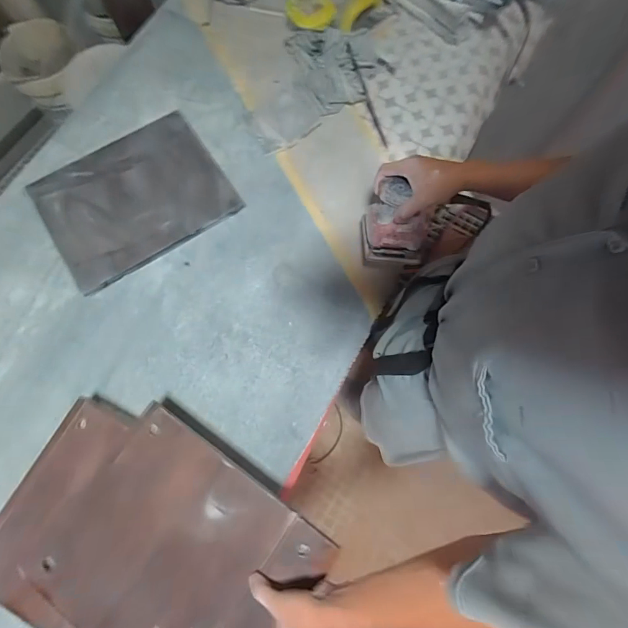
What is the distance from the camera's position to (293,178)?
818mm

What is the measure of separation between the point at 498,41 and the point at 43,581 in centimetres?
142.8

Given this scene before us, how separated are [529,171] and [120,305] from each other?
2.461ft

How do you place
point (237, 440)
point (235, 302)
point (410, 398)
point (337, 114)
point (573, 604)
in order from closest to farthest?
point (573, 604), point (410, 398), point (237, 440), point (235, 302), point (337, 114)

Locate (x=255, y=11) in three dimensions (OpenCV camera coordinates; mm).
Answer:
(-144, -753, 920)

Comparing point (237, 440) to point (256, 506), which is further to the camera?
point (237, 440)

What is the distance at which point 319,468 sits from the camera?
1.38m

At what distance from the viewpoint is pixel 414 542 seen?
4.284ft

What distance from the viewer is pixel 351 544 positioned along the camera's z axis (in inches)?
50.65

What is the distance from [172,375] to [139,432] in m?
0.14

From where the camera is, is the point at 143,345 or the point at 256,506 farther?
the point at 143,345

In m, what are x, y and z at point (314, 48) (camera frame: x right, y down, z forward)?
(0.001, -0.624, 0.867)

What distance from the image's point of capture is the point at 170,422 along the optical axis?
1.923 feet

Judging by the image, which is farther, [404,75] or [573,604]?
[404,75]

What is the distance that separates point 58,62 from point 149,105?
95.9 centimetres

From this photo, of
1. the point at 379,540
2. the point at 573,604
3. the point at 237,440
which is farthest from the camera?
the point at 379,540

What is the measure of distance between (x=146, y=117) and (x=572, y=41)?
43.84 inches

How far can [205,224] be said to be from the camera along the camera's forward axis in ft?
2.53

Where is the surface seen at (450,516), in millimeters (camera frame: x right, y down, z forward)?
(496, 735, 1341)

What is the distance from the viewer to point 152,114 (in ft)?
2.81

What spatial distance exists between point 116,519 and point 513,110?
1572mm

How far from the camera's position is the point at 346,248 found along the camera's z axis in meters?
0.80

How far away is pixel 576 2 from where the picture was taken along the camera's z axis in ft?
2.93
